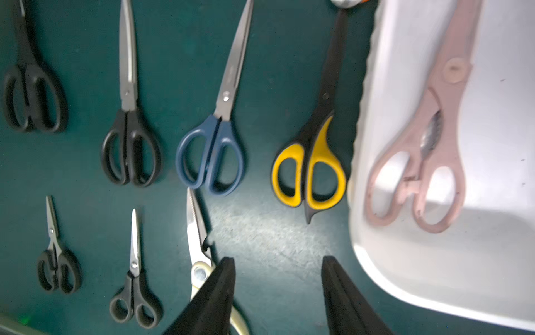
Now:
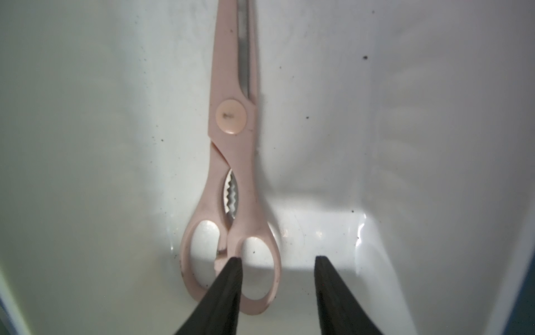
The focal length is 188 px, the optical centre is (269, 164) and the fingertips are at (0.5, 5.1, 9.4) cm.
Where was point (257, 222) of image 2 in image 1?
[454, 153]
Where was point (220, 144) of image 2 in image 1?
[439, 90]
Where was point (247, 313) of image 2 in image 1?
[428, 231]
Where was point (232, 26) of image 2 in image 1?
[471, 9]
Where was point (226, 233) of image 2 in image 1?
[420, 162]
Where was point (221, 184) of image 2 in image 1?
[428, 122]
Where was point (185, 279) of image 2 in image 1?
[367, 201]
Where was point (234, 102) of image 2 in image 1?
[462, 60]
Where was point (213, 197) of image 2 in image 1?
[419, 132]
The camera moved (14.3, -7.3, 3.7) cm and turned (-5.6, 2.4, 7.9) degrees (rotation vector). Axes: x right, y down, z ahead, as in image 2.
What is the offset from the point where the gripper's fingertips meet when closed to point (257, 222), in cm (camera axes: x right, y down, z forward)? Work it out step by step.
In image 1: (454, 153)
Lens distortion: small
Corrected for the turn = (454, 153) rotated by (5.6, -2.4, -7.9) degrees = (438, 111)
Shift in x = 438 - 257 = 181 px
Pixels from centre = 438 - 269 = 169 px
Depth = (focal length × move right - pixels from centre × move ahead) / shift = (188 × 14.3 - 169 × 3.7) / 181 = (2688.4 - 625.3) / 181 = 2063.1 / 181 = 11.4 cm
Right of the camera ≈ -0.8 cm
Down from the camera ≈ 3.3 cm
From the fingertips = (right, down, depth) - fingertips = (-0.8, 3.3, 11.4) - (0.5, 5.1, 9.4) = (-1.3, -1.8, 2.0) cm
Between the fingers? no
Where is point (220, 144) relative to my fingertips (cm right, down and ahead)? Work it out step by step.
In image 1: (439, 90)
Lens distortion: small
Corrected for the turn = (439, 90) rotated by (5.6, -2.4, -7.9) degrees = (420, 48)
Shift in x = 420 - 220 = 200 px
Pixels from centre = 420 - 269 = 151 px
Depth = (focal length × move right - pixels from centre × move ahead) / shift = (188 × 14.3 - 151 × 3.7) / 200 = (2688.4 - 558.7) / 200 = 2129.7 / 200 = 10.6 cm
Right of the camera = (x - centre x) × depth / focal length = (220 - 269) × 10.6 / 188 = -2.8 cm
Down from the camera = (y - centre y) × depth / focal length = (144 - 164) × 10.6 / 188 = -1.1 cm
From the fingertips = (right, down, depth) - fingertips = (-2.8, -1.1, 10.6) - (0.5, 5.1, 9.4) = (-3.3, -6.2, 1.2) cm
Between the fingers? no
